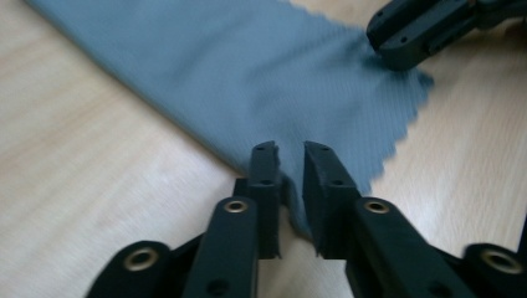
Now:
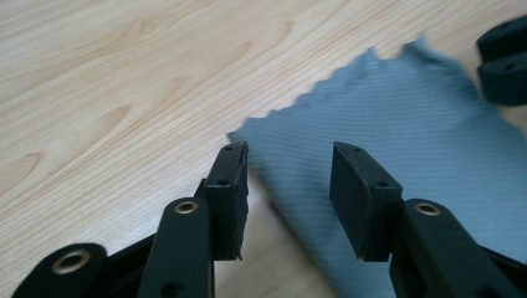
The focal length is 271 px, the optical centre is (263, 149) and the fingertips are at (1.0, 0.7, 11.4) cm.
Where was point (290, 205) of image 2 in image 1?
[53, 11]
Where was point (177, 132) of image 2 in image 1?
out of view
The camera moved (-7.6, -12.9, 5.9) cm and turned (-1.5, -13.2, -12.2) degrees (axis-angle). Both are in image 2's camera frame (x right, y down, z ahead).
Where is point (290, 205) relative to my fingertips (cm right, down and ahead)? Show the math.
In image 1: (53, 11)
Lens distortion: small
Corrected for the turn = (53, 11) rotated by (1.5, 13.2, 12.2) degrees = (166, -11)
Parallax in y = -11 - 205 = -216 px
Pixels from centre = -11 - 149 = -160 px
Depth = (focal length * move down - pixels from centre * move ahead) / parallax = (271 * (-12.9) - (-160) * 5.9) / (-216) = (-3495.9 - (-944)) / (-216) = -2551.9 / (-216) = 11.8 cm
Right of the camera = (x - centre x) * depth / focal length = (290 - 263) * 11.8 / 271 = 1.2 cm
Down from the camera = (y - centre y) * depth / focal length = (205 - 149) * 11.8 / 271 = 2.4 cm
From the fingertips = (right, down, depth) - fingertips = (1.2, 2.4, 11.8) - (1.0, 0.7, 11.4) = (0.2, 1.7, 0.4) cm
If I closed now, would that point be between the fingertips? no
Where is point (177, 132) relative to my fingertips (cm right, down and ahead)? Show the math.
In image 1: out of view, so can't triangulate
Depth by eye ~ 14.5 cm
Right of the camera = (x - centre x) * depth / focal length = (177 - 263) * 14.5 / 271 = -4.6 cm
Down from the camera = (y - centre y) * depth / focal length = (132 - 149) * 14.5 / 271 = -0.9 cm
From the fingertips = (right, down, depth) - fingertips = (-4.6, -0.9, 14.5) - (1.0, 0.7, 11.4) = (-5.6, -1.6, 3.1) cm
If I closed now, would that point be between the fingertips? no
